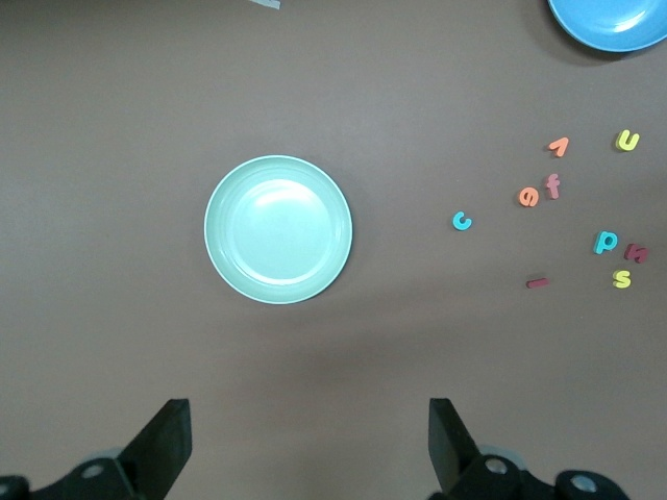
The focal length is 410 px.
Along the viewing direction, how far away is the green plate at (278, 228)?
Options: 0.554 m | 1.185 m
0.554 m

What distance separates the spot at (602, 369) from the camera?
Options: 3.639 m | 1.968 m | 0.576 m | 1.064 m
0.576 m

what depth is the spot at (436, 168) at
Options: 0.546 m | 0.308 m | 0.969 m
0.546 m

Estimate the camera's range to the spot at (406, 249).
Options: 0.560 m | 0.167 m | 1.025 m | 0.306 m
0.560 m

